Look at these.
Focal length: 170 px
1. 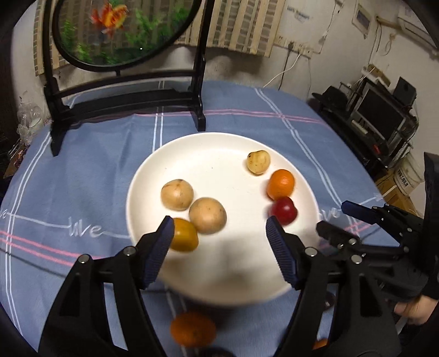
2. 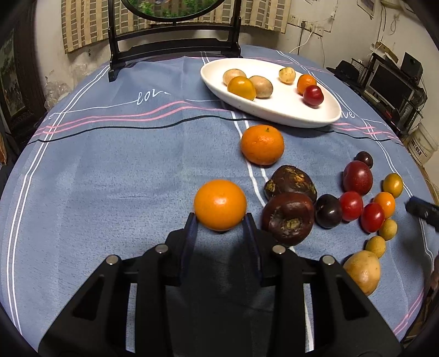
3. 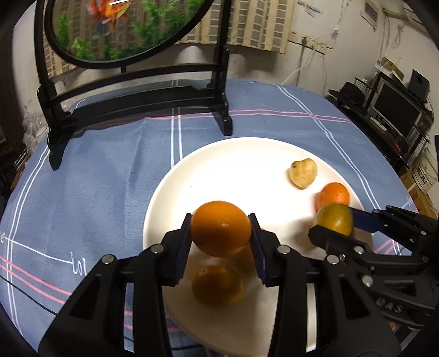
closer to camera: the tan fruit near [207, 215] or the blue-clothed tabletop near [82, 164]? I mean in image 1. tan fruit
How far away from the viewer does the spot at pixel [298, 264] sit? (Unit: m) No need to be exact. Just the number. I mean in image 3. 0.06
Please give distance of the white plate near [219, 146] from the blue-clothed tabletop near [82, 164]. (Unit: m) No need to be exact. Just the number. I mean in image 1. 0.25
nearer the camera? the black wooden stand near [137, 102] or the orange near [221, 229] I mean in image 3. orange
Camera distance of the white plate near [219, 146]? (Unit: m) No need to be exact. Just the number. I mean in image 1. 0.28
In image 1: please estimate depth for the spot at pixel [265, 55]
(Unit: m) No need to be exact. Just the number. 0.72
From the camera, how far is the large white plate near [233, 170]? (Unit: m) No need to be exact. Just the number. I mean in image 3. 0.21
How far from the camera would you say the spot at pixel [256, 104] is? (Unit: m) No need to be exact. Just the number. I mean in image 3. 0.35
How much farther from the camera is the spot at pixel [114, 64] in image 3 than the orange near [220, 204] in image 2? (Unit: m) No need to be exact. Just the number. 0.09
